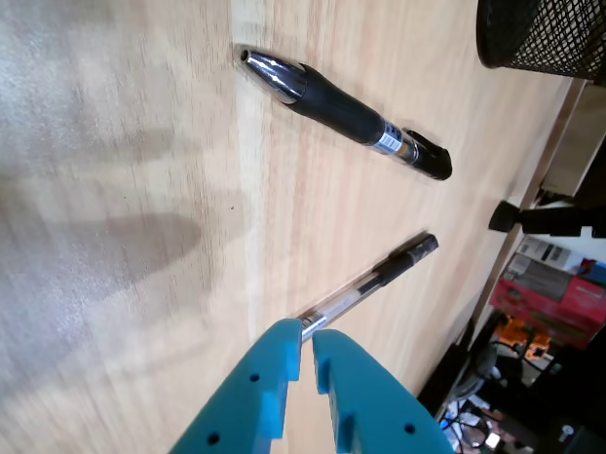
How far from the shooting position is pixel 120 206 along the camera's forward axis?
94mm

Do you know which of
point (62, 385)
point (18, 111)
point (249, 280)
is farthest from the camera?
point (249, 280)

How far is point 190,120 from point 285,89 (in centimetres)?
3.2

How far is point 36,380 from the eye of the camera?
3.73 inches

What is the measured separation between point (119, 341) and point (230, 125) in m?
0.082

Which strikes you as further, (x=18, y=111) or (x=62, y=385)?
(x=62, y=385)

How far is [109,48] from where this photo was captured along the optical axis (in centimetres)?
8.0

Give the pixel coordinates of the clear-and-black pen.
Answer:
[374, 281]

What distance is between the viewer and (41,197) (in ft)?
0.262

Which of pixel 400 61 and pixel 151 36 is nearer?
pixel 151 36

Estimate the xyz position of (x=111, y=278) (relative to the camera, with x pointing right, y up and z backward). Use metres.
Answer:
(-0.059, -0.016, -0.100)

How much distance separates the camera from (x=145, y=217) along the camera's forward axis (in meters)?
0.101

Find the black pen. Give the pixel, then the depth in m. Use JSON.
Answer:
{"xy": [345, 105], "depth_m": 0.126}

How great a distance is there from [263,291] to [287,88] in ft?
0.285

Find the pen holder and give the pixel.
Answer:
(549, 33)

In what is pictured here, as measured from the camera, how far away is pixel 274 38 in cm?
11.0

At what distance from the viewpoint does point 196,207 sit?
0.112 m

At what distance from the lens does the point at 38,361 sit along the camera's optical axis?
93mm

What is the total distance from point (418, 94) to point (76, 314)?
0.593 feet

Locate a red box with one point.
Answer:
[559, 295]

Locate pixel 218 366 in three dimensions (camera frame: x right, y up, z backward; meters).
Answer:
(-0.039, -0.065, -0.152)
